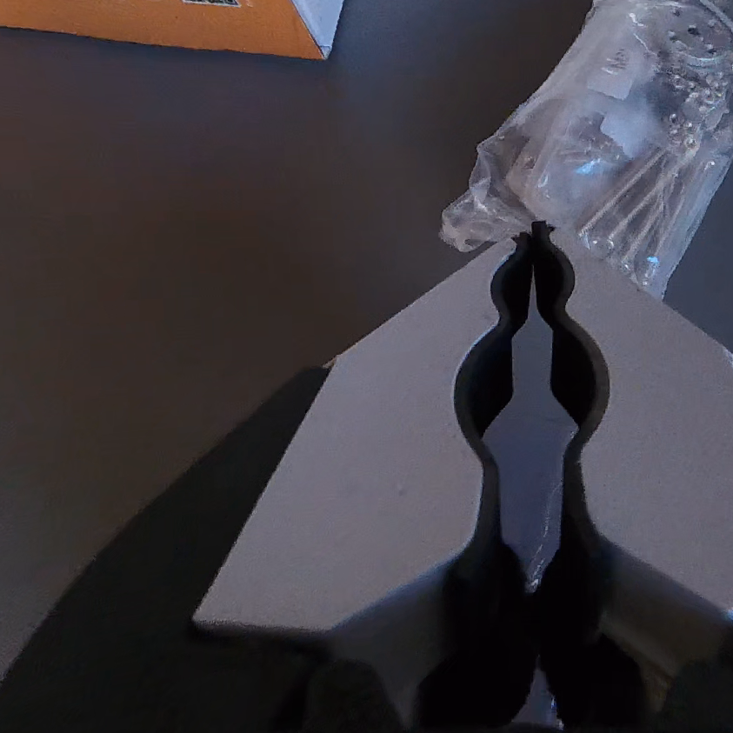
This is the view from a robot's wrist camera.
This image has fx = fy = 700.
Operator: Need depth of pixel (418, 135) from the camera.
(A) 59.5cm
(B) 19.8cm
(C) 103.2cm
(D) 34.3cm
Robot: B
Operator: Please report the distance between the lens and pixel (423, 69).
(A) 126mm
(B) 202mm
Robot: B
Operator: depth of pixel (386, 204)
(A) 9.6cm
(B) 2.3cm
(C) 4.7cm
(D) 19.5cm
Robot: D
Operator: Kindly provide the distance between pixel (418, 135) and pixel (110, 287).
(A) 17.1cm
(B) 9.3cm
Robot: B
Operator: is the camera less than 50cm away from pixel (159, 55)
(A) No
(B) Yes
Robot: B
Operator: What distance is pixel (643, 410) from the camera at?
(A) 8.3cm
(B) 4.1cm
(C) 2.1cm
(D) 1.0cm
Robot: A
